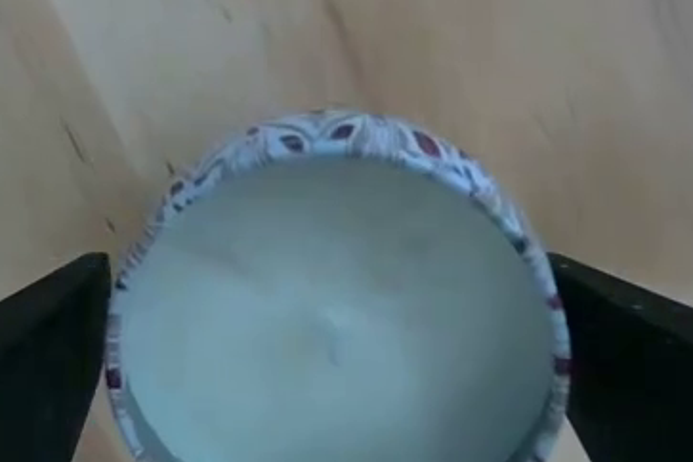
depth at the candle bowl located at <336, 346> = 8.4 cm
